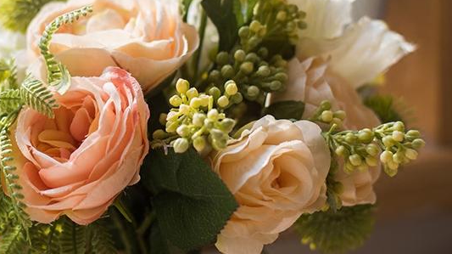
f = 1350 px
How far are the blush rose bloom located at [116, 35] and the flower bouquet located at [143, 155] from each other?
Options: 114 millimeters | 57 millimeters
57 millimeters
